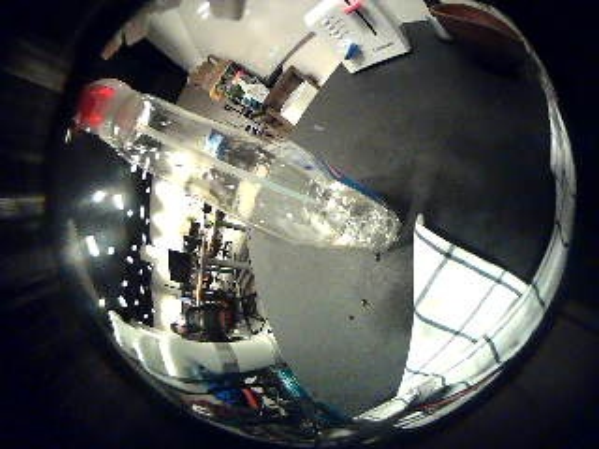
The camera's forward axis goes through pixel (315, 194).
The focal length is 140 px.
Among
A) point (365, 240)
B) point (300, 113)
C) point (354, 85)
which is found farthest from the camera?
point (300, 113)

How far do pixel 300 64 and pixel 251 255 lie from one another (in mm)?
1281

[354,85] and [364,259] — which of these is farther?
[354,85]

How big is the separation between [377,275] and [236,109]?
13.642ft

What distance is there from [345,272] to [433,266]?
0.334 ft

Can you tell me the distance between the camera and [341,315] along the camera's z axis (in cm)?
13.1

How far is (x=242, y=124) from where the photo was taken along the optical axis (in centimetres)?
463.5

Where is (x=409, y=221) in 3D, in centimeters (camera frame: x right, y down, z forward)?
(9.0, 3.1, 12.4)

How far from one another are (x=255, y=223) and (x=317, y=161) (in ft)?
0.140

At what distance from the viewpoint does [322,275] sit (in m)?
0.172

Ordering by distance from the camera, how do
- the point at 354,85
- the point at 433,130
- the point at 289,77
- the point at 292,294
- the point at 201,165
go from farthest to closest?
the point at 289,77 > the point at 354,85 > the point at 292,294 > the point at 433,130 > the point at 201,165

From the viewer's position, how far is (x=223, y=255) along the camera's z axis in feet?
9.914

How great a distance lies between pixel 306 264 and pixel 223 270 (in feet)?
11.282

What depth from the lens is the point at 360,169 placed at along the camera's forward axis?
19.0 cm

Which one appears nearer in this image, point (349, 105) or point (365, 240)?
point (365, 240)

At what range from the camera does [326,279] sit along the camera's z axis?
16.6 cm

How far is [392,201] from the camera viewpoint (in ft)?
0.472

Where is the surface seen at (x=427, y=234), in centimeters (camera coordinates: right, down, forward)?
(8.0, 3.3, 8.4)

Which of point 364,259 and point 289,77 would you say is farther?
point 289,77

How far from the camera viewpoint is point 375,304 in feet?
0.373

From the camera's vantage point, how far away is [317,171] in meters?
0.064

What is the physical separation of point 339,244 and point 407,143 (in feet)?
0.498

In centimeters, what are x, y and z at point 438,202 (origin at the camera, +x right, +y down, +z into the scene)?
(11.4, 1.2, 10.7)
